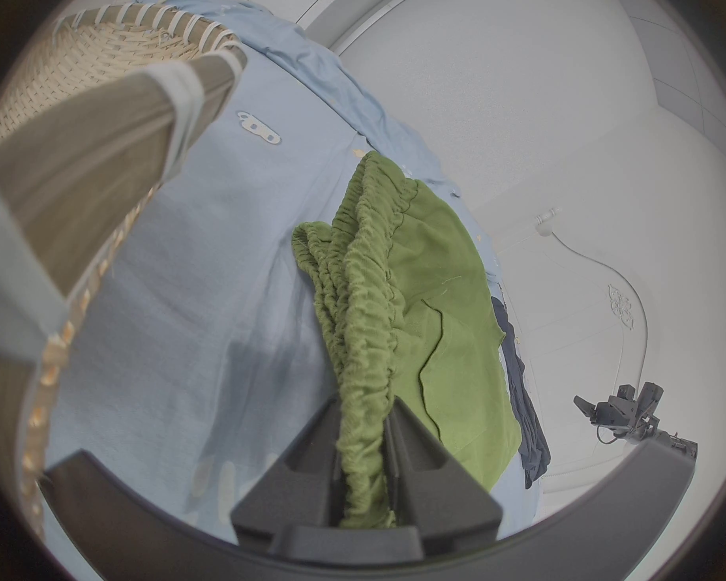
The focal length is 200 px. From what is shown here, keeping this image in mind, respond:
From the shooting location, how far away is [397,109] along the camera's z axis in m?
1.031

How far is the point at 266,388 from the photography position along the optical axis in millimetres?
77

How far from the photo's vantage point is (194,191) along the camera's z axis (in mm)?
84

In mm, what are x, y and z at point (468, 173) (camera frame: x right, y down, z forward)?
(797, -890, 1316)

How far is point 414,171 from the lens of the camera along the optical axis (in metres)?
0.440

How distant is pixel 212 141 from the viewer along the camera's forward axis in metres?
0.103

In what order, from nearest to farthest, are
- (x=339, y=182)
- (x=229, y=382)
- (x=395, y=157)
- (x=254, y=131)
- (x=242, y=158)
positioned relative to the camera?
1. (x=229, y=382)
2. (x=242, y=158)
3. (x=254, y=131)
4. (x=339, y=182)
5. (x=395, y=157)

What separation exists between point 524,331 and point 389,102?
1541mm

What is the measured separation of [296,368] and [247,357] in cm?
2.4

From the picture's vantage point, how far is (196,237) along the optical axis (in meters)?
0.078

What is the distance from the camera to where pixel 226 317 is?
77mm

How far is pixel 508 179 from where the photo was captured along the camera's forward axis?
1.294 metres

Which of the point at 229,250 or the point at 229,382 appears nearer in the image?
the point at 229,382

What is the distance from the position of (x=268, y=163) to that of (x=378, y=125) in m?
0.375

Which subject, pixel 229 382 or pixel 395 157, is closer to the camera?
pixel 229 382

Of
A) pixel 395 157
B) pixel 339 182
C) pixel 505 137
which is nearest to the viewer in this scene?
pixel 339 182

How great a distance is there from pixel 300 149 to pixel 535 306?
1174mm

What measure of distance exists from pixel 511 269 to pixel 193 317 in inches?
53.12

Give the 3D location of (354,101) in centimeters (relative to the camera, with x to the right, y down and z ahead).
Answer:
(-1.9, -41.0, 34.4)

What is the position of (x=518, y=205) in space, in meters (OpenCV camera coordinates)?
(1.145, -0.620, 1.209)

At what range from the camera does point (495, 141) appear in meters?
1.094

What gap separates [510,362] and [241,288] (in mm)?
671

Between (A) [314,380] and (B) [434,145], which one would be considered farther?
(B) [434,145]
